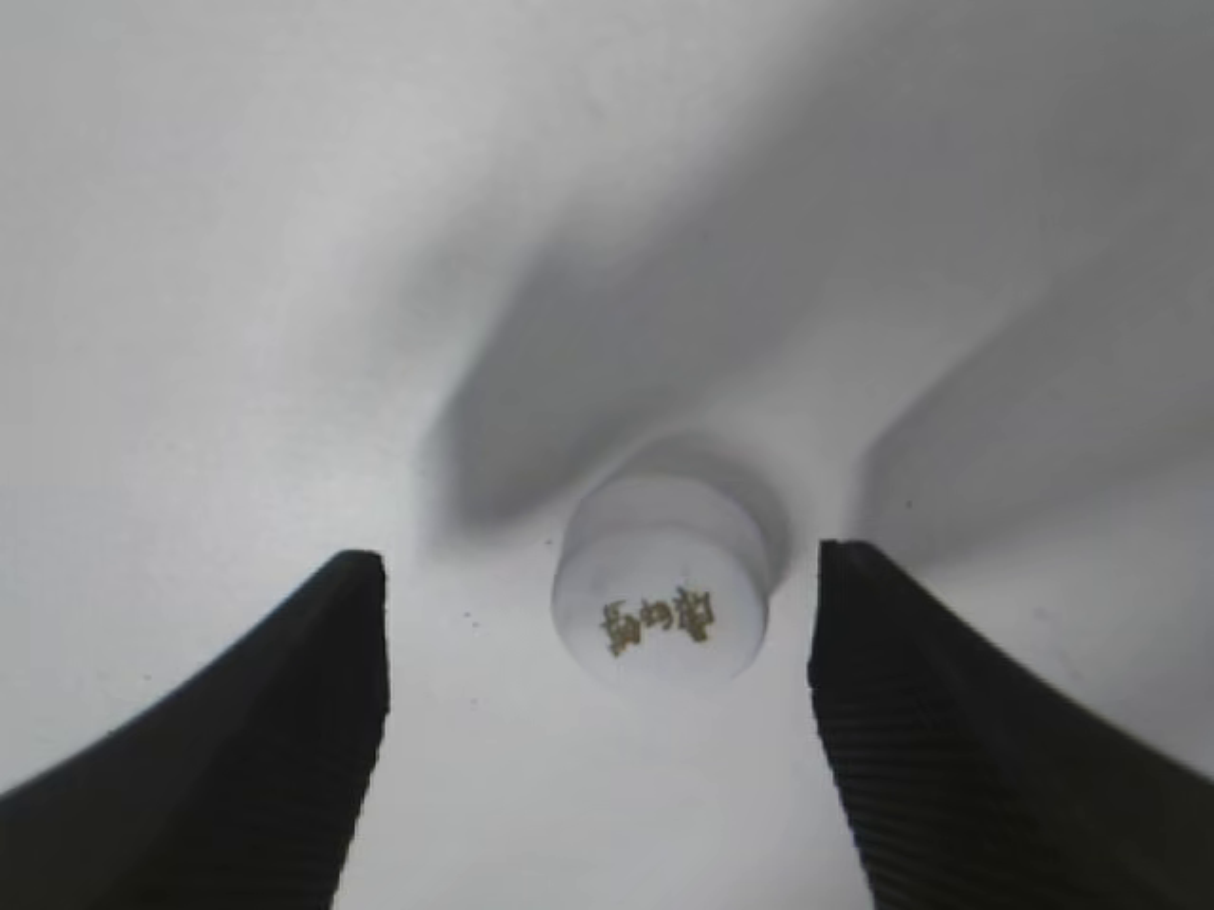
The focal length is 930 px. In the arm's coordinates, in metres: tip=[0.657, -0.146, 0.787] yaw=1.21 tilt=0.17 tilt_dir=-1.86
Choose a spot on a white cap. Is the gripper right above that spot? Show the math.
White cap: pixel (662, 611)
Going straight down, the gripper lands at: (602, 616)
Error right in the picture ≈ 0.008 m
Error up in the picture ≈ 0.009 m
Picture right, in the arm's axes = (cos(yaw), sin(yaw)) = (cos(1.21), sin(1.21)) = (0.353, 0.936)
Picture up, in the arm's axes = (-sin(yaw), cos(yaw)) = (-0.936, 0.353)
Move = error right · picture right + error up · picture up = 0.008 · (0.353, 0.936) + 0.009 · (-0.936, 0.353) = (-0.006, 0.011) m
Target = tip + move = (0.657, -0.146) + (-0.006, 0.011) = (0.651, -0.135) m
Length of the move = √((-0.006)² + 0.011²) = 0.013 m
Lined up (within 0.02 m)? 0.013 < 0.02, so yes
